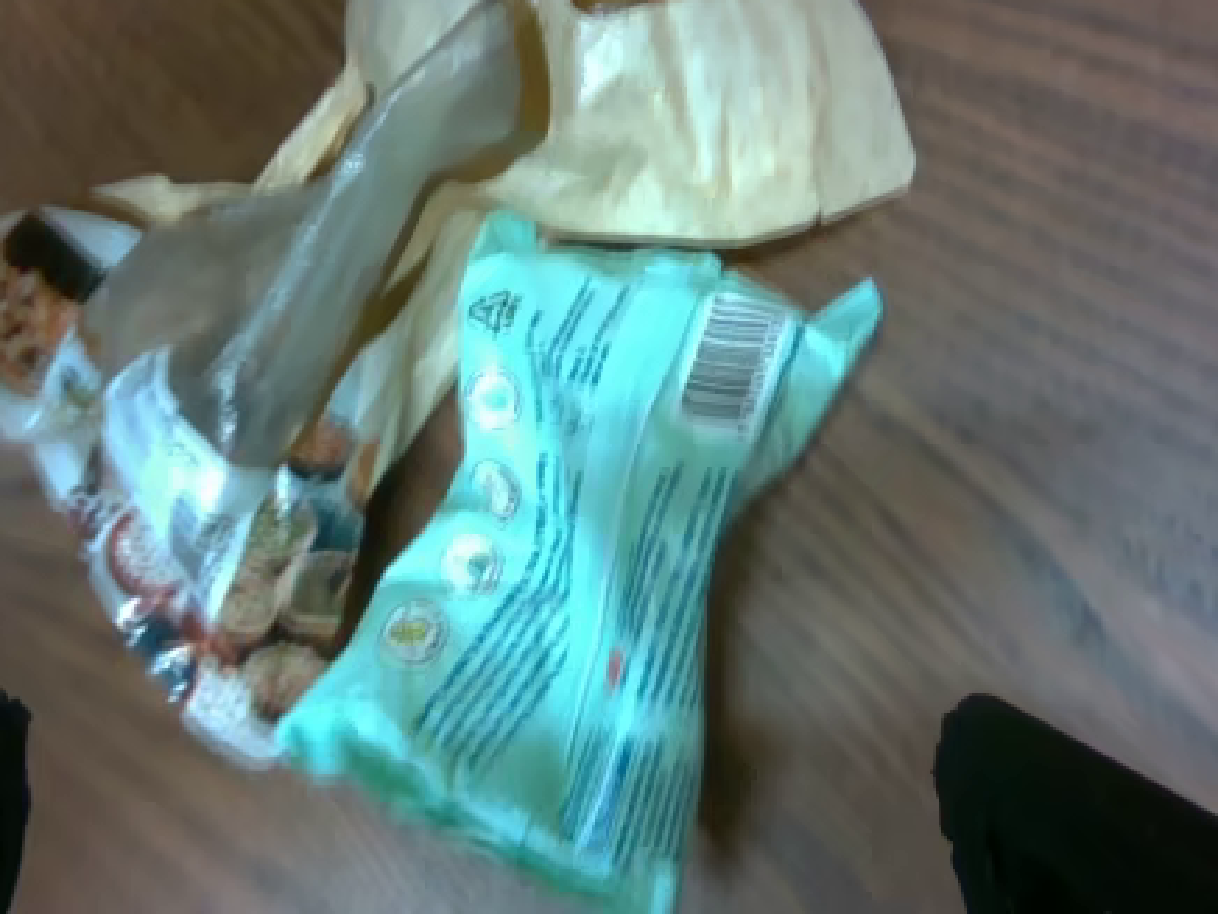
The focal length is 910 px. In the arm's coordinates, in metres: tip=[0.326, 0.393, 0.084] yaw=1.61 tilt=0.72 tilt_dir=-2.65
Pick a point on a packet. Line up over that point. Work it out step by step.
Packet: pixel (599, 552)
Spot straight below the gripper: (633, 689)
Offset right in the image ~ -0.006 m
Offset up in the image ~ 0.022 m
Image right, in the arm's axes = (cos(yaw), sin(yaw)) = (cos(1.61), sin(1.61)) = (-0.039, 0.999)
Image up, in the arm's axes = (-sin(yaw), cos(yaw)) = (-0.999, -0.039)
Move = offset right * image right + offset up * image up = -0.006 * (-0.039, 0.999) + 0.022 * (-0.999, -0.039) = (-0.022, -0.007) m
Target = tip + move = (0.326, 0.393) + (-0.022, -0.007) = (0.304, 0.386) m
Distance to move = sqrt((-0.022)**2 + (-0.007)**2) = 0.023 m
Lined up before the move (within 0.02 m)? 0.023 >= 0.02, so no
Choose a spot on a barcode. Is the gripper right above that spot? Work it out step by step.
Barcode: pixel (736, 353)
Spot straight below the gripper: (633, 689)
Offset right in the image ~ 0.018 m
Offset up in the image ~ 0.056 m
Image right, in the arm's axes = (cos(yaw), sin(yaw)) = (cos(1.61), sin(1.61)) = (-0.039, 0.999)
Image up, in the arm's axes = (-sin(yaw), cos(yaw)) = (-0.999, -0.039)
Move = offset right * image right + offset up * image up = 0.018 * (-0.039, 0.999) + 0.056 * (-0.999, -0.039) = (-0.057, 0.016) m
Target = tip + move = (0.326, 0.393) + (-0.057, 0.016) = (0.269, 0.409) m
Distance to move = sqrt((-0.057)**2 + 0.016**2) = 0.059 m
Lined up (within 0.02 m)? 0.059 >= 0.02, so no
